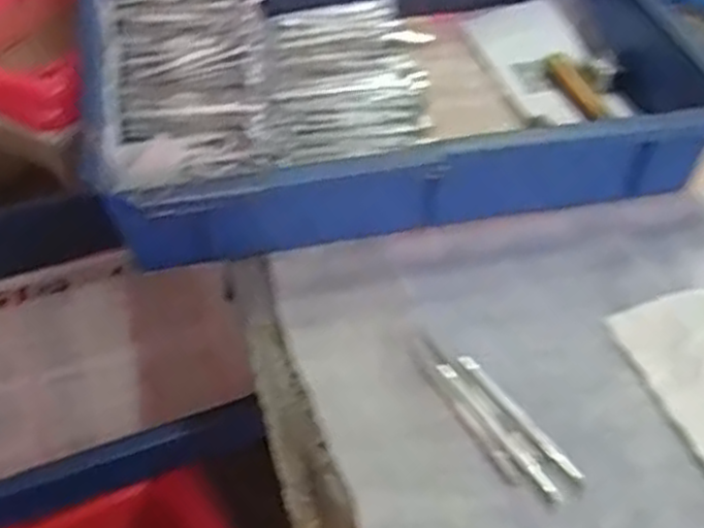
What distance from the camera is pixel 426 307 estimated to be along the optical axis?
509mm

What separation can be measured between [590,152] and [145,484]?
41.6cm

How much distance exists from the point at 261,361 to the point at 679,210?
12.59 inches

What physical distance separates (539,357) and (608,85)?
0.288 meters

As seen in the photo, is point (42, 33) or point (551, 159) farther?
point (42, 33)

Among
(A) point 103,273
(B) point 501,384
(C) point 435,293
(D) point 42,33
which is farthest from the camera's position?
(D) point 42,33

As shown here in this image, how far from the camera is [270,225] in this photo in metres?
0.521

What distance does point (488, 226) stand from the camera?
1.854 feet

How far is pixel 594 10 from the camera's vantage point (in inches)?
28.90

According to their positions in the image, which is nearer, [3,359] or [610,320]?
[610,320]

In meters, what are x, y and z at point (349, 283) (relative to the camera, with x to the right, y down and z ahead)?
(-0.002, 0.013, 0.525)

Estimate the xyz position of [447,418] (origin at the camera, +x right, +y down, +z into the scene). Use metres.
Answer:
(0.055, 0.089, 0.453)

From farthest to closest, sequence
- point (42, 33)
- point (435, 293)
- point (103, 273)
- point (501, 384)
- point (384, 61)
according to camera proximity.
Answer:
point (42, 33) > point (103, 273) > point (384, 61) > point (435, 293) > point (501, 384)

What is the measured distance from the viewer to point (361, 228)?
0.545 metres

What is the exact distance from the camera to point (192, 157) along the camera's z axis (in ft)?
1.683

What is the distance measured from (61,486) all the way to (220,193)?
0.815 feet

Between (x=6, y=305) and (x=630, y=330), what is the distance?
550 mm

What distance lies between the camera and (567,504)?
416 mm

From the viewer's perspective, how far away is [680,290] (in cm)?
52.4

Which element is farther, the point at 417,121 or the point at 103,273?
the point at 103,273

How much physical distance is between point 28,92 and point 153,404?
604 millimetres

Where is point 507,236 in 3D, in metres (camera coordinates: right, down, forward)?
(0.107, -0.018, 0.561)

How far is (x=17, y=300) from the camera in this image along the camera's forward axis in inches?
29.39
